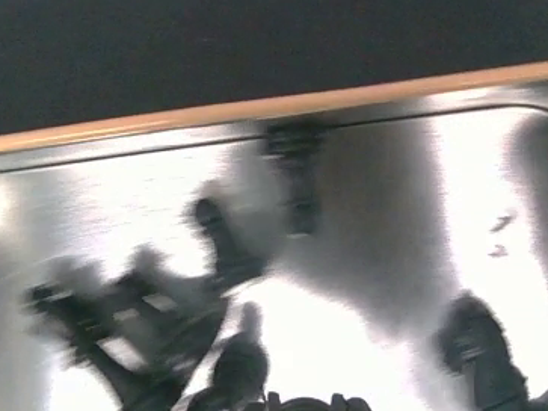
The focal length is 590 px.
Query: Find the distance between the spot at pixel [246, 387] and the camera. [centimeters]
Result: The range from the camera to the spot at pixel [246, 387] is 14.2 centimeters.
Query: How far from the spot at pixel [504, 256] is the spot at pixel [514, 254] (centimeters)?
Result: distance from the spot at pixel [514, 254] to the spot at pixel [504, 256] is roughly 0.2 centimeters
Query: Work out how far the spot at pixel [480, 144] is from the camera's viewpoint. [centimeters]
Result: The distance from the camera to the spot at pixel [480, 144] comes out to 13.9 centimeters.
